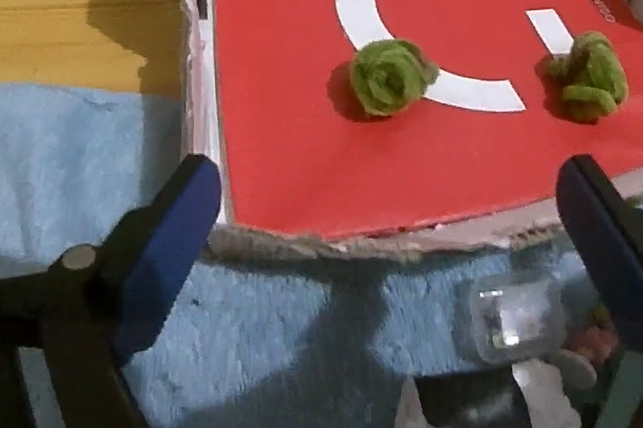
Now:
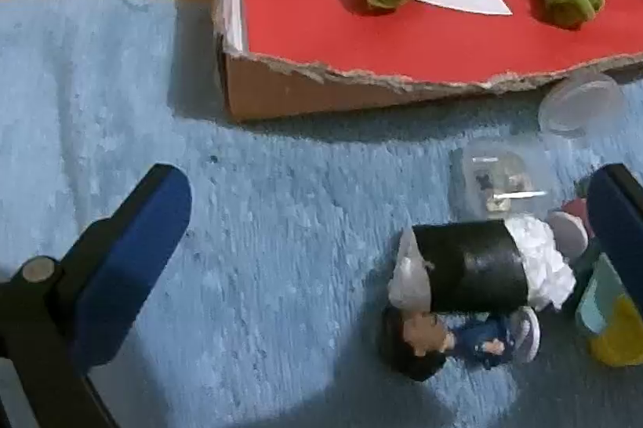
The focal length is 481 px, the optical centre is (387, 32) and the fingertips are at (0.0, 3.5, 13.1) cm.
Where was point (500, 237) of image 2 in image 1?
[507, 388]
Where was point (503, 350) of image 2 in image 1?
out of view
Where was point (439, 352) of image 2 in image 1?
out of view
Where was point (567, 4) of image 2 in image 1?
[588, 101]
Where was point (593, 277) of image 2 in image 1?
[600, 415]
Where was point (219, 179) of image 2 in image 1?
[202, 325]
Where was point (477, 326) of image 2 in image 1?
out of view
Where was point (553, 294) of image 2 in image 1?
out of view
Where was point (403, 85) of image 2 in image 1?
[407, 252]
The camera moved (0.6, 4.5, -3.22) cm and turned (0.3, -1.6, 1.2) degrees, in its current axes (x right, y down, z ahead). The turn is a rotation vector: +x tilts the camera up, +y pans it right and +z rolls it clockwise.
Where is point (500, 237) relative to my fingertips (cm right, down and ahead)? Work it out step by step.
In image 1: (507, 388)
Lens distortion: too large to triangulate
Depth by eye ≈ 15.3 cm
Right of the camera ≈ 3.9 cm
Down from the camera ≈ 7.1 cm
Offset = (right, down, depth) - fingertips = (3.9, 7.1, 15.3) - (0.0, 3.5, 13.1) = (3.9, 3.6, 2.2) cm
Between the fingers? no
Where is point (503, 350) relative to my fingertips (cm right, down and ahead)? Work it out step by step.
In image 1: out of view, so can't triangulate
Depth by eye ≈ 12.8 cm
Right of the camera ≈ 3.8 cm
Down from the camera ≈ 10.3 cm
Offset = (right, down, depth) - fingertips = (3.8, 10.3, 12.8) - (0.0, 3.5, 13.1) = (3.8, 6.8, -0.3) cm
Between the fingers? no
